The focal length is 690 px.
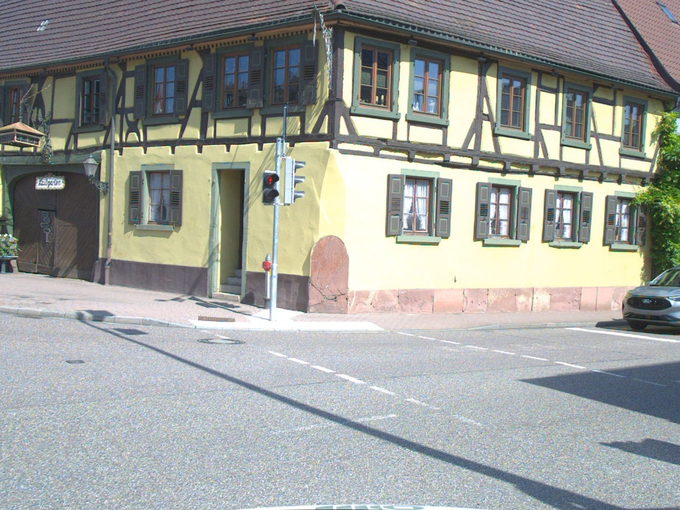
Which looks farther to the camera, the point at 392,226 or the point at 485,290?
the point at 485,290

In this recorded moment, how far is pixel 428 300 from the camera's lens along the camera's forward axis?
16853 millimetres

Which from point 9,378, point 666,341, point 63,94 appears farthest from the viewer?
point 63,94

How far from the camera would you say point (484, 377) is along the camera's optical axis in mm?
8813

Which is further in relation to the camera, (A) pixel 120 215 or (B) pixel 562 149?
(A) pixel 120 215

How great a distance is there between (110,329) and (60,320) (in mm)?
1360

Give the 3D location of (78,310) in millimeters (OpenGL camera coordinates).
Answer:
(-5199, -1046, -13583)

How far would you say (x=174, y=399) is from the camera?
21.9ft

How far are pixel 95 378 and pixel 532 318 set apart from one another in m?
12.5

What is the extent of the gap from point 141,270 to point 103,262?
4.87 ft

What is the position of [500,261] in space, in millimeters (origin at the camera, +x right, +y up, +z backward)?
(4240, -159, -18150)

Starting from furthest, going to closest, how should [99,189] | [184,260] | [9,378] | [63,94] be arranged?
[63,94] > [99,189] > [184,260] > [9,378]

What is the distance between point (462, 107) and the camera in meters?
18.9

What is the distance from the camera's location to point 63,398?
636 cm

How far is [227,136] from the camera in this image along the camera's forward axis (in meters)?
17.0

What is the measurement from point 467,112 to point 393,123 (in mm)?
2308

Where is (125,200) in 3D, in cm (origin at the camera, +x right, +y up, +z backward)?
(-663, 161, -2112)

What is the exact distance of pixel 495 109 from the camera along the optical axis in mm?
17701

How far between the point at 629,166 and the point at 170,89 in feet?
44.4

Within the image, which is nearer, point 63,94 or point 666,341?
point 666,341

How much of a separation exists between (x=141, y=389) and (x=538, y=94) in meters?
14.6

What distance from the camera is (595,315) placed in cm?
1914

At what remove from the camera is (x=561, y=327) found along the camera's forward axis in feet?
54.6
